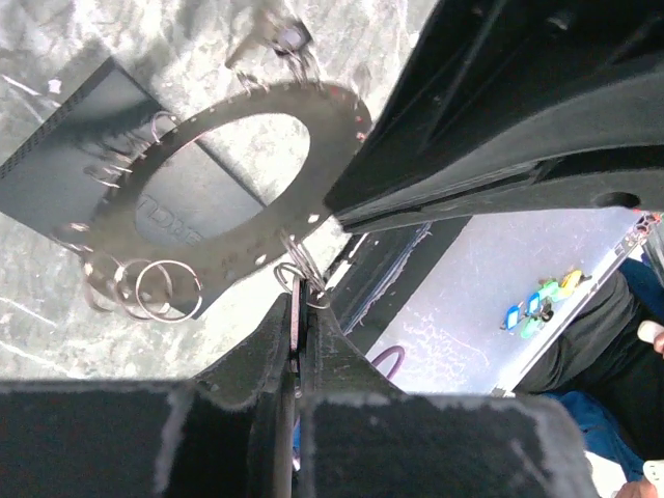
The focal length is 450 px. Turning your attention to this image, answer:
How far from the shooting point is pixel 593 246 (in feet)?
2.27

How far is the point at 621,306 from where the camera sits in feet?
3.27

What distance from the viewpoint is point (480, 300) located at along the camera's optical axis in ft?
1.95

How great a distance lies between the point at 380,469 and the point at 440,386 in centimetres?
68.4

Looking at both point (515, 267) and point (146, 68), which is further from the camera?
point (515, 267)

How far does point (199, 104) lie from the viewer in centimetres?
28.2

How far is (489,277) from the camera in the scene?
22.64 inches

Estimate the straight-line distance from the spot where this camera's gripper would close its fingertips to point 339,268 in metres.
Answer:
0.28

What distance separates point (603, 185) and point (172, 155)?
0.764ft

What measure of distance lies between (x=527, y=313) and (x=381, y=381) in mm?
680

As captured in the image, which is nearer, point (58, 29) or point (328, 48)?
point (58, 29)

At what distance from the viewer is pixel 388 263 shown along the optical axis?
1.495 ft

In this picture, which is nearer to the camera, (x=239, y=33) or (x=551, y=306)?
(x=239, y=33)

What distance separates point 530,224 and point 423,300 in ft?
0.56

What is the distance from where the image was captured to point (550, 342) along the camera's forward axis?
0.81 m

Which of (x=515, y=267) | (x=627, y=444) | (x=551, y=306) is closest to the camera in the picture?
(x=515, y=267)

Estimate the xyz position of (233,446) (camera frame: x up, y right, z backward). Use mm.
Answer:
(-21, -10, -47)

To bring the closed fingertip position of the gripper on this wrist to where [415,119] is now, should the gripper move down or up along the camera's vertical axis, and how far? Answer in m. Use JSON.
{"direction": "up", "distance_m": 0.056}

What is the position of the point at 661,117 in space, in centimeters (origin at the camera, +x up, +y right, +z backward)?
(2.4, 6.0, -8.2)

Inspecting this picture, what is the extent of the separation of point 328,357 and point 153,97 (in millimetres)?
216

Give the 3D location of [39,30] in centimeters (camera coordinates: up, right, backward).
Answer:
(11.1, -14.9, -22.3)

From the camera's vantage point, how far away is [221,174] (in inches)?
11.40

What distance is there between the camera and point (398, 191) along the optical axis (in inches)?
4.90

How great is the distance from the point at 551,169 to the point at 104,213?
0.797 ft

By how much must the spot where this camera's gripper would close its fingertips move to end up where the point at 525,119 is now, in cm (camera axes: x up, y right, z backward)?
(4.6, 5.0, 5.4)

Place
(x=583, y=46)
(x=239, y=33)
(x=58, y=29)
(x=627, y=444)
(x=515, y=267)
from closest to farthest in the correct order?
(x=583, y=46)
(x=58, y=29)
(x=239, y=33)
(x=515, y=267)
(x=627, y=444)

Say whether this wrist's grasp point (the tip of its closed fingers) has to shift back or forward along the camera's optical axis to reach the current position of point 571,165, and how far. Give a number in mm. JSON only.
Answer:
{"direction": "back", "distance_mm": 45}
